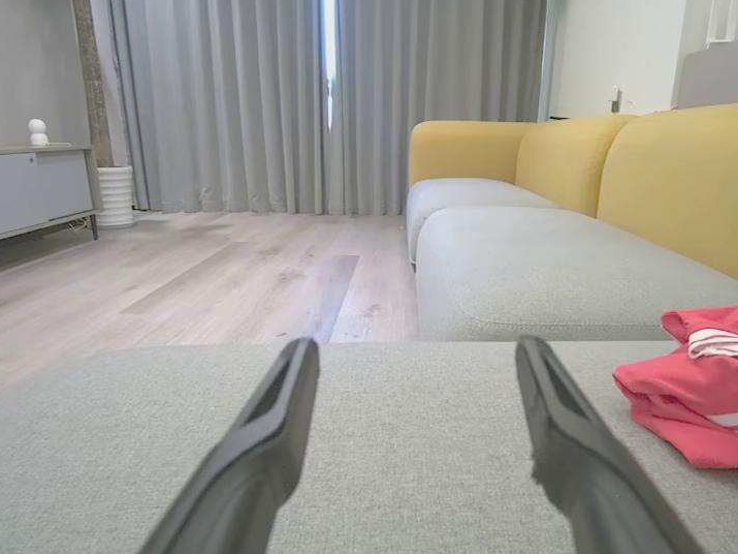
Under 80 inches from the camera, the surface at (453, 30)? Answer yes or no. no
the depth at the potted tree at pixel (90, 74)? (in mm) 3044
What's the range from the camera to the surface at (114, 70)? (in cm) 364.5
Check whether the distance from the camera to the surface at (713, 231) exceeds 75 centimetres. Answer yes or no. yes
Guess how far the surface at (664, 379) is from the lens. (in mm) 306
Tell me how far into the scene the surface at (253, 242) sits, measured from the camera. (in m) 2.787
